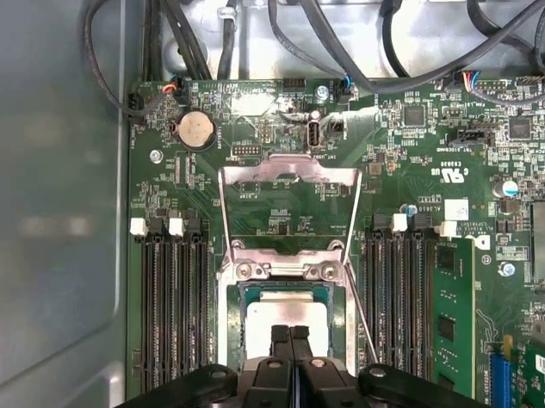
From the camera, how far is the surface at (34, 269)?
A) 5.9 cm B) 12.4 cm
B
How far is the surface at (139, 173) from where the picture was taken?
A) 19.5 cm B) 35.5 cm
A
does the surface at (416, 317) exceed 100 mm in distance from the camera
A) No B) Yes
B
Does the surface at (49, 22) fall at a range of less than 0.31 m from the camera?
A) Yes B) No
A
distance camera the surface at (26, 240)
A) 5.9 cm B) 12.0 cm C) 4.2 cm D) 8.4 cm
B
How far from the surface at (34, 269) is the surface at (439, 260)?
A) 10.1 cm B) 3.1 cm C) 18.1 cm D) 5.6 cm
C
